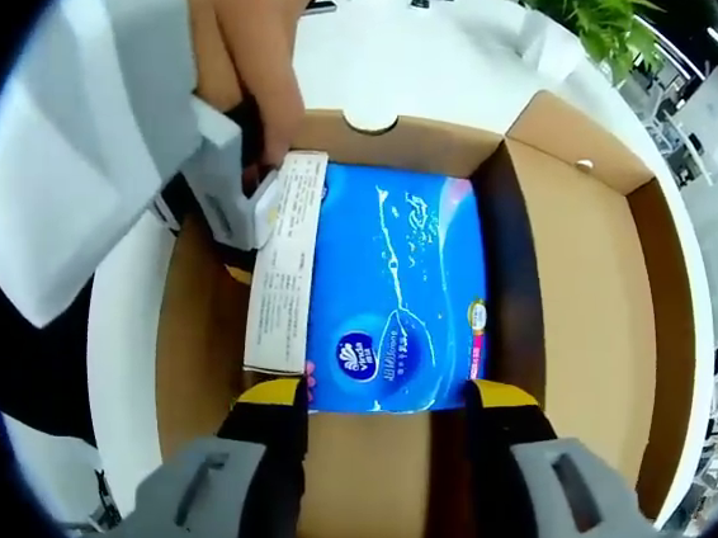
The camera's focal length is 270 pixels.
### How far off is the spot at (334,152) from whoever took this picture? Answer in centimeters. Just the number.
14.3

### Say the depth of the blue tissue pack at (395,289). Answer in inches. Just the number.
4.9

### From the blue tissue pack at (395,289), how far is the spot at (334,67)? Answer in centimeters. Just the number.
31.5

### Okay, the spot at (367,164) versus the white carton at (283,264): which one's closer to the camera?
white carton at (283,264)

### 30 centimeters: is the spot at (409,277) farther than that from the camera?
No.

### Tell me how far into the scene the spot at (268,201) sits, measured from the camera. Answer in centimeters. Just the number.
9.8

